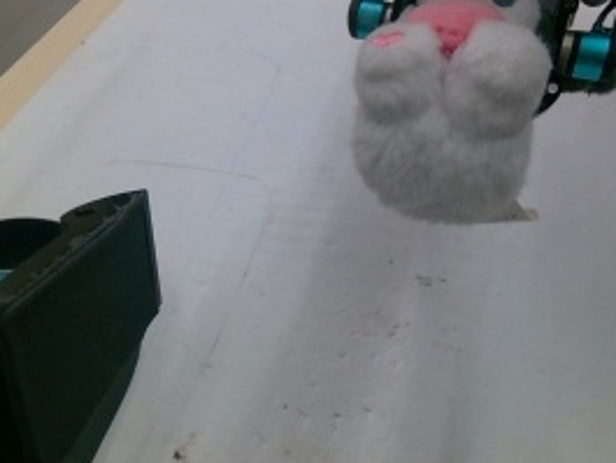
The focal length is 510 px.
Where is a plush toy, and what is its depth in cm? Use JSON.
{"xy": [454, 63], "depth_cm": 11.6}
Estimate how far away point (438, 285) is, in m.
0.271
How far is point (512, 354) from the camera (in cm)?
24.3
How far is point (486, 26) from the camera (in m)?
0.117
